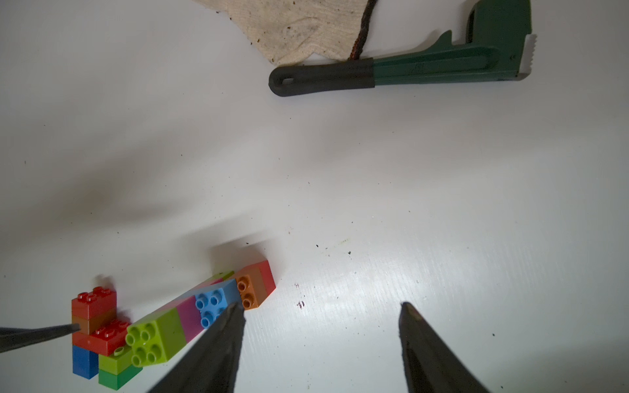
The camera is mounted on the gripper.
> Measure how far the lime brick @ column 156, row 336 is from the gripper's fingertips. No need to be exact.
0.17 m
